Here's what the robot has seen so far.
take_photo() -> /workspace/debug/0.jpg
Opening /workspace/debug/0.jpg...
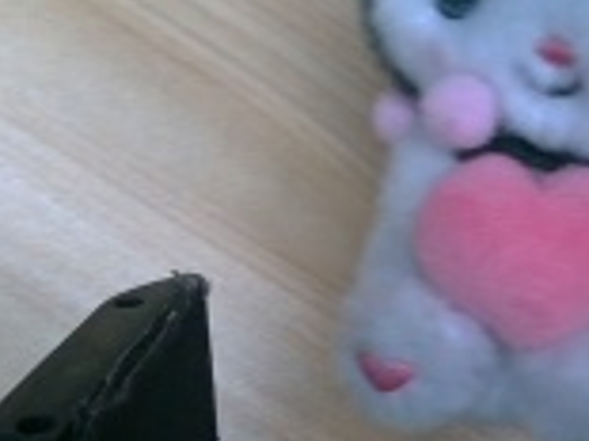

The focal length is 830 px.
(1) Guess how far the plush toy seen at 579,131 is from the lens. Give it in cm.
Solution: 10.9
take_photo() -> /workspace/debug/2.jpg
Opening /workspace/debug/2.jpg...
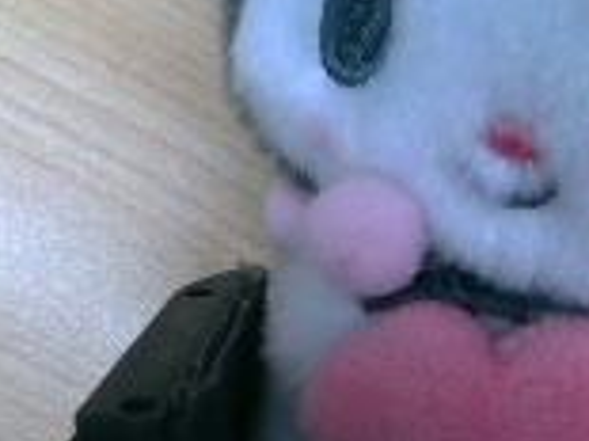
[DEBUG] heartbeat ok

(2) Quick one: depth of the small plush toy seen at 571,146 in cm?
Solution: 6.6
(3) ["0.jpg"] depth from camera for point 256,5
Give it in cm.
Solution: 15.3
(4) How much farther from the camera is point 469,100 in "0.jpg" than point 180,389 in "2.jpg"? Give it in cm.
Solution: 4.0
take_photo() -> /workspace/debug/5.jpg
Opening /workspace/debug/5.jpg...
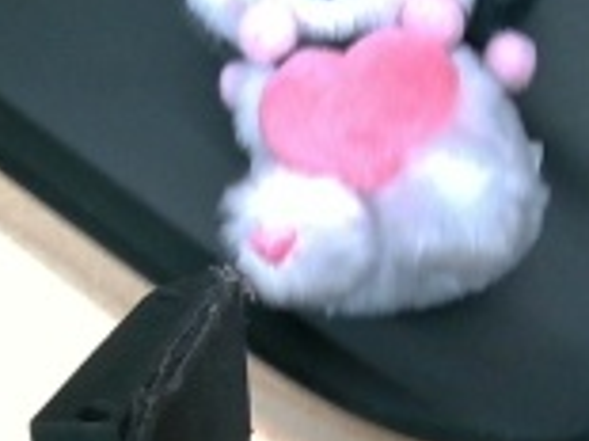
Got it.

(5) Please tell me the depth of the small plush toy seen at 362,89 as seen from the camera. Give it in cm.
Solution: 13.4
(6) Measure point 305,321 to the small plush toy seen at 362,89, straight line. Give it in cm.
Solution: 5.9
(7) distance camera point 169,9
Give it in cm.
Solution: 19.4
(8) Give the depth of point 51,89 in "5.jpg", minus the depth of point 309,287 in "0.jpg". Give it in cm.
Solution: 3.7
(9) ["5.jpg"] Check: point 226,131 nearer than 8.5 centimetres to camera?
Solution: No
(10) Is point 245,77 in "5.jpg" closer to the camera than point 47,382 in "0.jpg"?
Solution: No
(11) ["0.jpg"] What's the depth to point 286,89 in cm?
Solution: 15.3
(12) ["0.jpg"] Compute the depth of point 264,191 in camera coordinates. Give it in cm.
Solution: 15.5
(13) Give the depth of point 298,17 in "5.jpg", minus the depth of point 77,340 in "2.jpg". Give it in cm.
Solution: 2.7
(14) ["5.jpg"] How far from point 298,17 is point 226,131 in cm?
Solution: 4.7
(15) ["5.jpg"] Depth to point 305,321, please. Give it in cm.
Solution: 17.4
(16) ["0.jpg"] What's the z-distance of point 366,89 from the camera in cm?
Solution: 15.2
